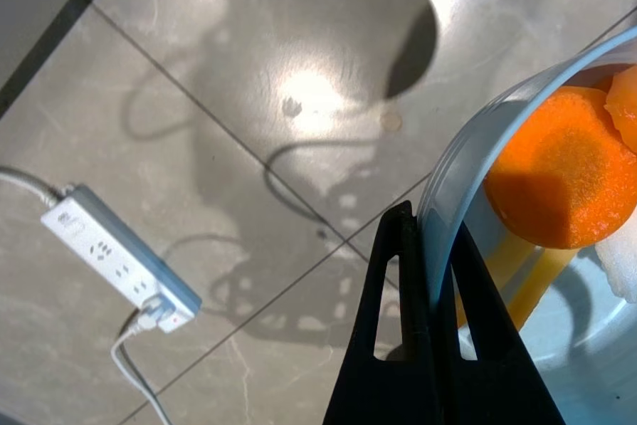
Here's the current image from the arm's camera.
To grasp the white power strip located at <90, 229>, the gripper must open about 6.4cm.
